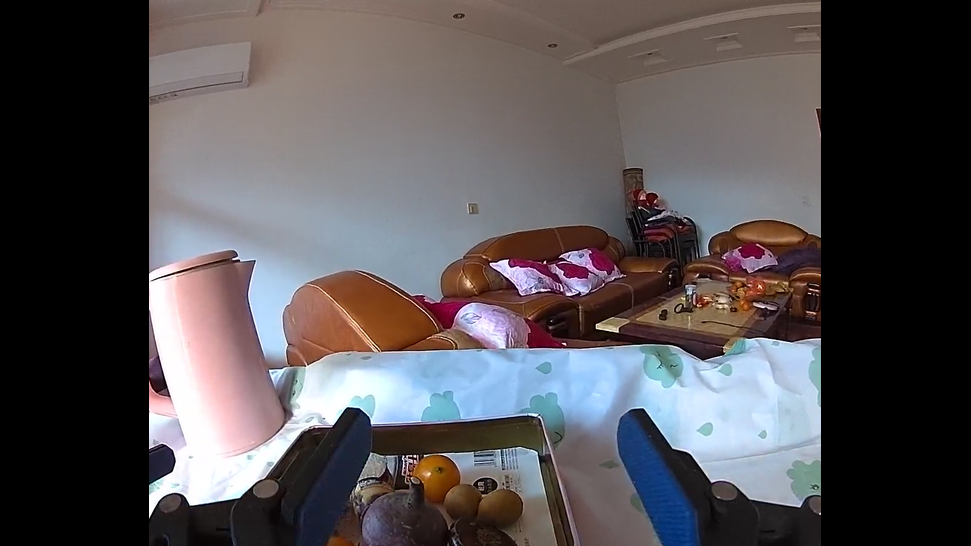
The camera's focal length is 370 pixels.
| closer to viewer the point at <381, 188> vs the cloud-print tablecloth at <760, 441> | The cloud-print tablecloth at <760, 441> |
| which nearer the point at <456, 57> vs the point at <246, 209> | The point at <246, 209> |
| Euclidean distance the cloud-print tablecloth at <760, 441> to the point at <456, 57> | 3.4 m |
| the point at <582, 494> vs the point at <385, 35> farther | The point at <385, 35> |
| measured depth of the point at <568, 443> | 0.3 m |
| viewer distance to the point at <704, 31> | 2.6 m |
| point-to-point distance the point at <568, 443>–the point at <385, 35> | 3.2 m |
